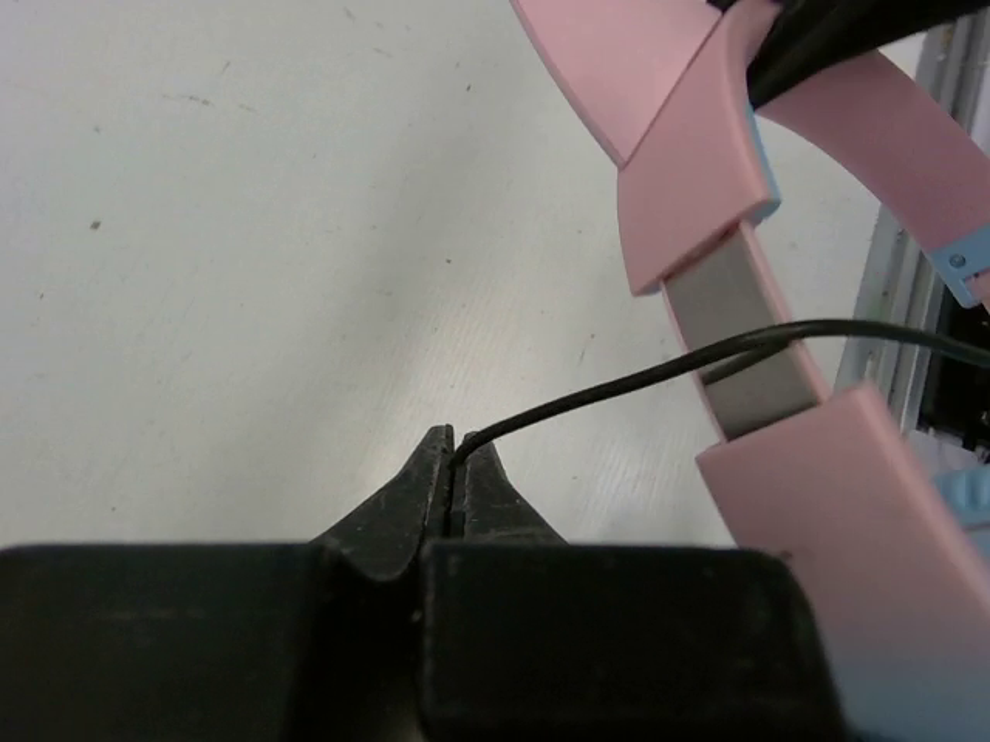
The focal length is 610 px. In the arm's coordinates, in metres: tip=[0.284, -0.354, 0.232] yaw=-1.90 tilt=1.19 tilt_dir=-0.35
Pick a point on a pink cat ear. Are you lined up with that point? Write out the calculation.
Pink cat ear: pixel (616, 57)
Where the gripper would land, going straight down: (463, 513)
Error right in the picture: about 0.030 m
Error up in the picture: about 0.066 m
Picture right, in the arm's axes = (cos(yaw), sin(yaw)) = (cos(-1.90), sin(-1.90)) = (-0.323, -0.946)
Picture up, in the arm's axes = (-sin(yaw), cos(yaw)) = (0.946, -0.323)
Move = error right * picture right + error up * picture up = 0.030 * (-0.323, -0.946) + 0.066 * (0.946, -0.323) = (0.053, -0.050) m
Target = tip + move = (0.284, -0.354) + (0.053, -0.050) = (0.337, -0.404) m
Length of the move = sqrt(0.053^2 + (-0.050)^2) = 0.073 m
Lined up (within 0.02 m)? 0.073 >= 0.02, so no
